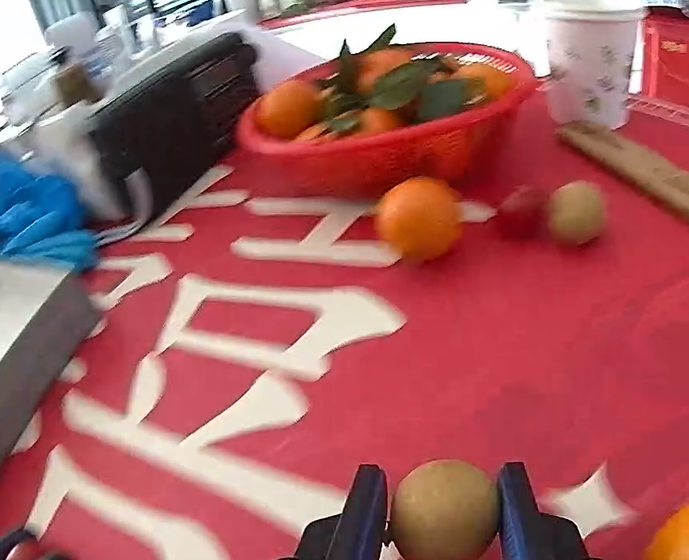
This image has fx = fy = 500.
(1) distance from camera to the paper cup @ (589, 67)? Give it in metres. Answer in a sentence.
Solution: Measured from the camera, the paper cup @ (589, 67) is 0.248 metres away.
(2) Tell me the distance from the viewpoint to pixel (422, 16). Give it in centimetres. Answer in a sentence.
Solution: Pixel (422, 16) lies at roughly 142.6 centimetres from the camera.
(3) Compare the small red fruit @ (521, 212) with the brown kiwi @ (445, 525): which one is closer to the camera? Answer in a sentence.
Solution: Measured from the camera, the closer of the small red fruit @ (521, 212) and the brown kiwi @ (445, 525) is the brown kiwi.
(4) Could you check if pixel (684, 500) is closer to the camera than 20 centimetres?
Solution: Yes
